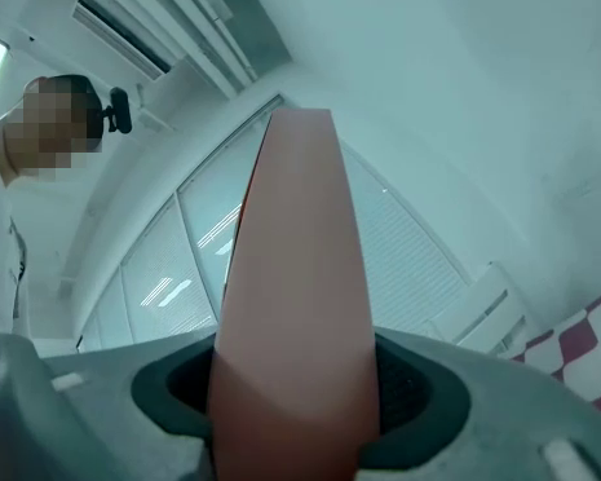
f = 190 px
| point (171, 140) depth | 59 inches |
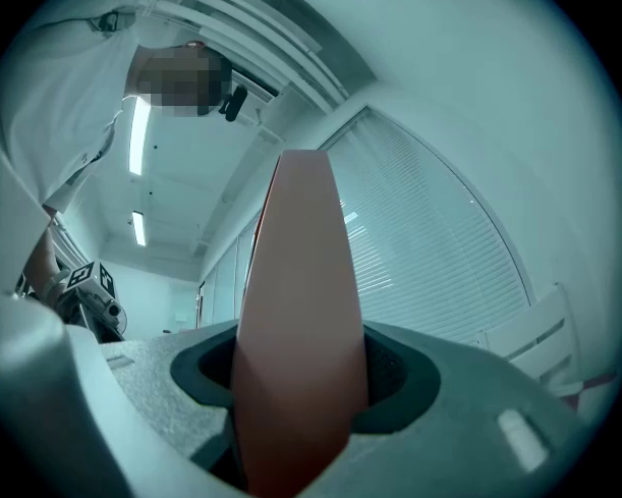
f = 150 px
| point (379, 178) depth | 30 inches |
